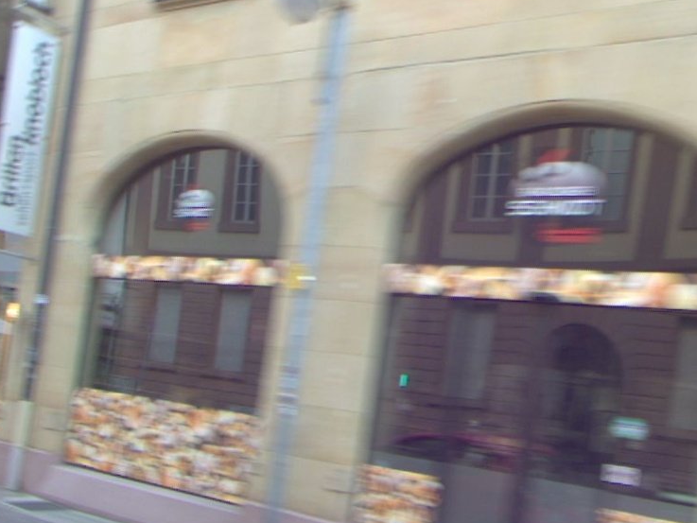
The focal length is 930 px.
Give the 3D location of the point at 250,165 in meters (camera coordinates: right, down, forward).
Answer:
(-0.99, -0.94, 10.21)

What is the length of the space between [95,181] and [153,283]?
1.39 m

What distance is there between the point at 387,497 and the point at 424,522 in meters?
0.43

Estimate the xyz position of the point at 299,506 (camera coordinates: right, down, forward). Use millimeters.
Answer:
(-414, 1980, 7780)

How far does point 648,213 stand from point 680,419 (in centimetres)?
989

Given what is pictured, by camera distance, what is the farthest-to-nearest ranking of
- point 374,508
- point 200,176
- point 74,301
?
1. point 200,176
2. point 74,301
3. point 374,508

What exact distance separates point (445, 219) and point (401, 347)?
316 cm

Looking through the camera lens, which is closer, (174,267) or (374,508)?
(374,508)

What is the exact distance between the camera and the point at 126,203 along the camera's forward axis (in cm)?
1094

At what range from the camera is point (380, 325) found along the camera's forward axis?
781cm

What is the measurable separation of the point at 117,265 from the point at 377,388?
388 cm

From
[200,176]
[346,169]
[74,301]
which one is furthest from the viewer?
[200,176]

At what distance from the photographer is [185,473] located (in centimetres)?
903

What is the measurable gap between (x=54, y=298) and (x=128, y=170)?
5.24ft

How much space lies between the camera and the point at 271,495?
316 inches

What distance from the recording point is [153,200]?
1122 cm

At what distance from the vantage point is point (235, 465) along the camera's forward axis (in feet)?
28.4

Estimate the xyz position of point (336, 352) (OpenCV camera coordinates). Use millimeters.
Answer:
(-96, 737, 7855)

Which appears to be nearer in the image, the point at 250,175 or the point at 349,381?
the point at 349,381

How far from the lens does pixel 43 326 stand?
1054 cm

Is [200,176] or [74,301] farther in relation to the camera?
[200,176]

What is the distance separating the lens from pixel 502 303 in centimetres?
708

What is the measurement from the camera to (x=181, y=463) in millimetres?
9144
